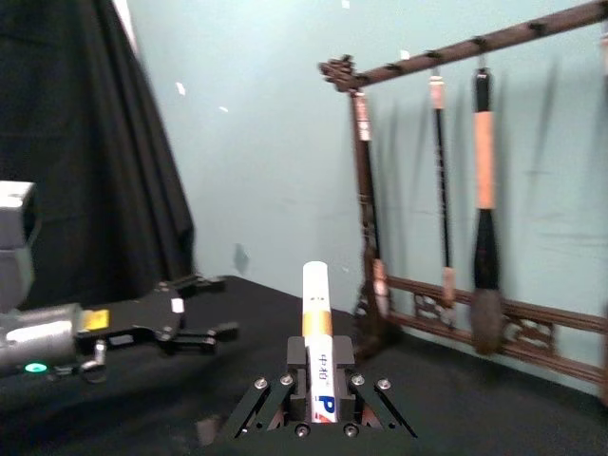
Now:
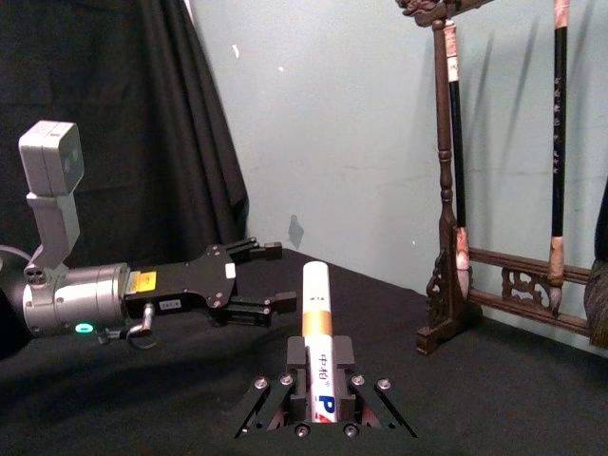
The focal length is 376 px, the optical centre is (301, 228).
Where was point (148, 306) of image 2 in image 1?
[100, 342]
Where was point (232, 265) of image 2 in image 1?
[179, 300]
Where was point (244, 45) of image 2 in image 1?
[188, 83]
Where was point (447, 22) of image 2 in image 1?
[358, 93]
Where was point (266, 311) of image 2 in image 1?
[211, 341]
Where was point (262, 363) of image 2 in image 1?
[209, 389]
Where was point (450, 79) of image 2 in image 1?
[363, 138]
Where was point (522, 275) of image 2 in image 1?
[426, 298]
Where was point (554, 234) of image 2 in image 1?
[445, 265]
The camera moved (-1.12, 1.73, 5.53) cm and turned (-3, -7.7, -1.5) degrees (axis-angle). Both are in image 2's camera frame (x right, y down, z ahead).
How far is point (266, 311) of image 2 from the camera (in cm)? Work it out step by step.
Same point in image 1: (211, 341)
Lens distortion: small
With the camera's turn undone = (211, 341) rotated by (3, 7.7, 1.5) degrees = (261, 316)
Disparity in x = 261 - 266 = -5 px, too small to triangulate
Estimated depth ~ 31.5 cm
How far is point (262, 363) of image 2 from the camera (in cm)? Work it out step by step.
Same point in image 1: (209, 389)
Lens distortion: small
With the camera's turn undone = (209, 389) rotated by (3, 7.7, 1.5) degrees = (259, 361)
Disparity in x = 259 - 262 = -3 px, too small to triangulate
Estimated depth ~ 42.1 cm
